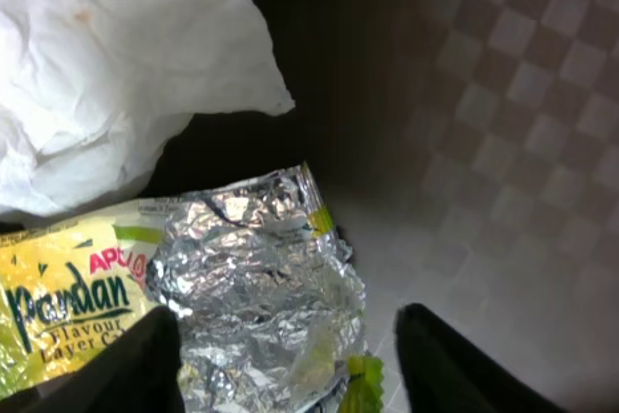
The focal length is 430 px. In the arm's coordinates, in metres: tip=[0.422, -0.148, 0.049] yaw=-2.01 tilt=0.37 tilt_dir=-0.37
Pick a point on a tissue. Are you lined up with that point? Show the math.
Tissue: at (92, 59)
Spot straight below the gripper: (288, 282)
Gap right in the image ≈ -0.050 m
Gap up in the image ≈ 0.062 m
Image right, in the arm's axes = (cos(yaw), sin(yaw)) = (cos(-2.01), sin(-2.01)) = (-0.425, -0.905)
Image up, in the arm's axes = (-sin(yaw), cos(yaw)) = (0.905, -0.425)
Move = gap right · image right + gap up · image up = -0.050 · (-0.425, -0.905) + 0.062 · (0.905, -0.425) = (0.077, 0.019) m
New position = tip + move = (0.422, -0.148) + (0.077, 0.019) = (0.499, -0.129) m
Distance to move = √(0.077² + 0.019²) = 0.079 m
Lined up (within 0.02 m)? 0.079 ≥ 0.02, so no
